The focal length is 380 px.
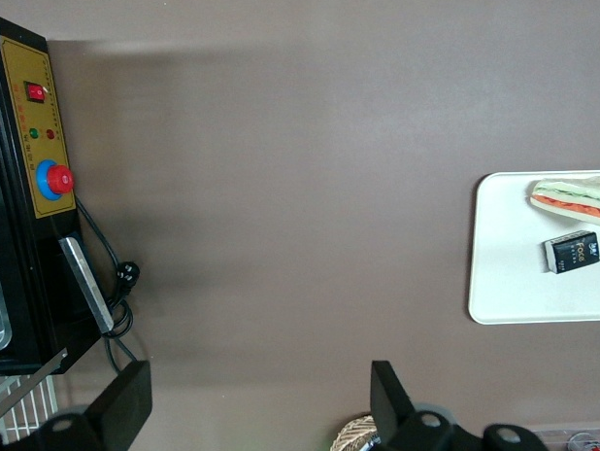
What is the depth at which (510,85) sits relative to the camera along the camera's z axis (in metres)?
0.561

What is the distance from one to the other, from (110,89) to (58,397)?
0.543 meters

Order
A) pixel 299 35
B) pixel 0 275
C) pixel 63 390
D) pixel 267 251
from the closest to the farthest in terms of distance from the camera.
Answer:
1. pixel 0 275
2. pixel 299 35
3. pixel 267 251
4. pixel 63 390

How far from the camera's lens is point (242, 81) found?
0.559m

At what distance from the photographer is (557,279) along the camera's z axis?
2.042ft

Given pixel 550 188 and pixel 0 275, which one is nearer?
pixel 0 275

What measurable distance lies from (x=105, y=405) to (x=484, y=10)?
0.649 metres

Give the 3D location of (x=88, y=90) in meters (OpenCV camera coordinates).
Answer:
(-0.313, -0.199, 0.558)

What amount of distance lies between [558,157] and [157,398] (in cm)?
77.8

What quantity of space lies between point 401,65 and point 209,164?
32.3 cm

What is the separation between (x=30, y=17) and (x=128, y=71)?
0.146m

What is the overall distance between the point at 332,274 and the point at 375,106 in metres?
0.271

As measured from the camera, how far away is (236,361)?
64.8cm

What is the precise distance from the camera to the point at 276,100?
1.853ft

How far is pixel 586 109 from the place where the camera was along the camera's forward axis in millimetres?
568

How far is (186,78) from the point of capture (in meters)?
0.559

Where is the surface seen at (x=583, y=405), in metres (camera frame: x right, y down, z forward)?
(0.511, 0.325, 0.669)

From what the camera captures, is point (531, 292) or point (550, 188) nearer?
point (550, 188)

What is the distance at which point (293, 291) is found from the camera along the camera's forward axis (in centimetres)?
62.4

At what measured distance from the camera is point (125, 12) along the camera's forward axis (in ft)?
1.772

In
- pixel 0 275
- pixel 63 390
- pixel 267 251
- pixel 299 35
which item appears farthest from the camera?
pixel 63 390

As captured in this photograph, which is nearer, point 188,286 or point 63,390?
point 188,286

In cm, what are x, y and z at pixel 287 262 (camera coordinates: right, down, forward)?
(-2.0, 6.1, 61.4)
